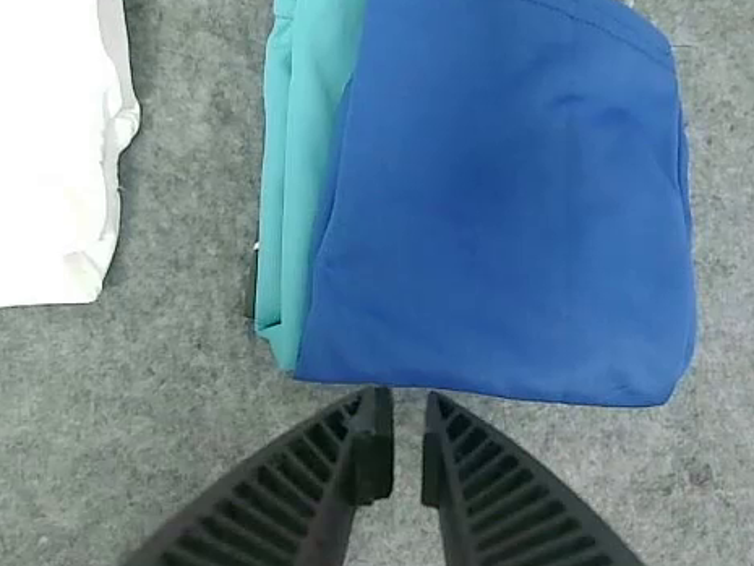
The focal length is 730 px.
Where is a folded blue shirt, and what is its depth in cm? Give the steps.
Location: (506, 175)
Endpoints: (335, 136), (687, 182)
Size in pixels = sqrt((687 - 335)^2 + (182 - 136)^2) = 355 px
Actual size: about 14.1 cm
Depth = focal length * actual size / size in pixels = 730 * 14.1 / 355 = 29.0 cm
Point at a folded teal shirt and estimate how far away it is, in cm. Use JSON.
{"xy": [292, 146], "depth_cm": 26.6}
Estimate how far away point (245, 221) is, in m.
0.296
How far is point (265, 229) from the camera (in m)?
0.280
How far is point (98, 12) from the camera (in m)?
0.284
